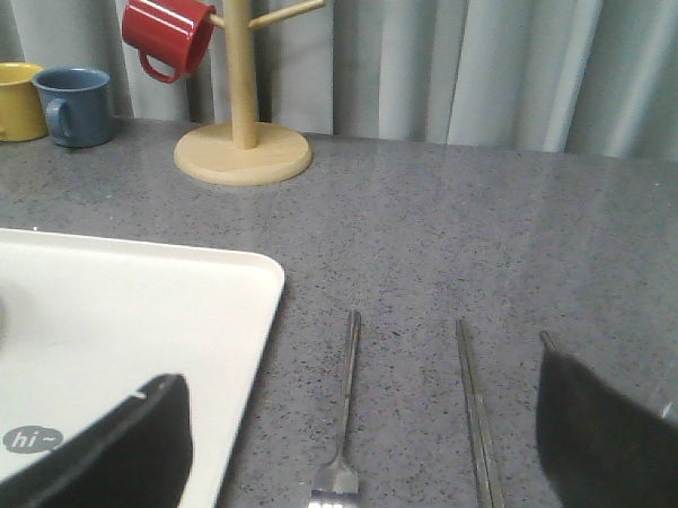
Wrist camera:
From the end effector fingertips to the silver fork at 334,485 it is 20.6 centimetres.
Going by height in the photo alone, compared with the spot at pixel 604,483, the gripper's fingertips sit higher.
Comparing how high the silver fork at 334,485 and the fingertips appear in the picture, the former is lower.
